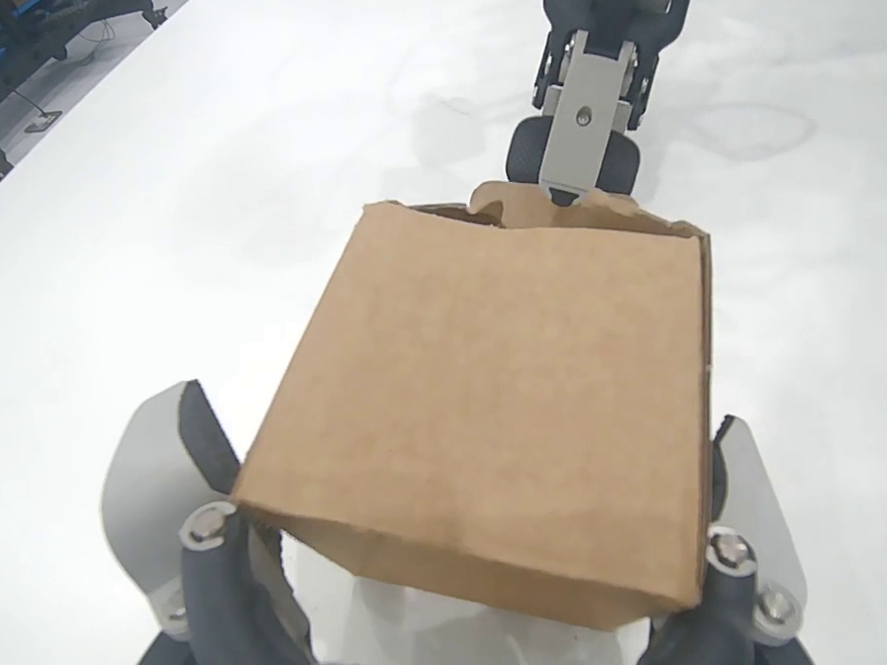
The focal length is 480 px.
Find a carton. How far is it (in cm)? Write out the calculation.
Position in the image: (504, 399)
Opposite edges: (299, 343), (709, 435)
Span in pixels = √((709 - 299)² + (435 - 343)²) = 420 px
Physical span ≈ 8.0 cm
Distance from the camera = focal length × physical span / span in pixels = 480 × 8.0 / 420 = 9.1 cm
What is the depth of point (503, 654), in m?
0.14
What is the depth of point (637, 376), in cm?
8.7
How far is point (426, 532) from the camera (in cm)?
7.5
